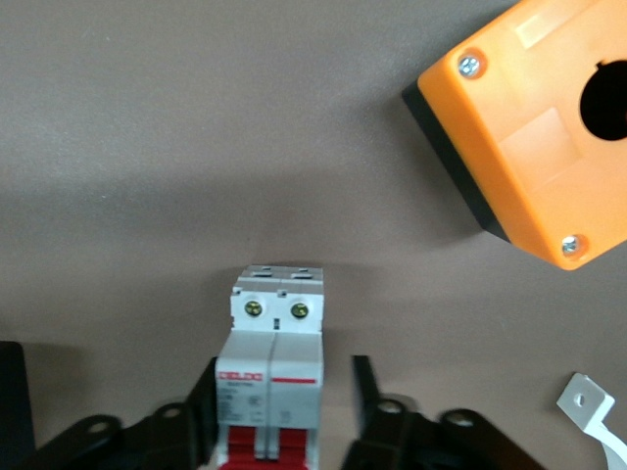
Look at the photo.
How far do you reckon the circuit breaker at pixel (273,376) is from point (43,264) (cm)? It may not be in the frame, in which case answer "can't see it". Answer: 14.2
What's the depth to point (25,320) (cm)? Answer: 19.6
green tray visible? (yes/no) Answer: No.
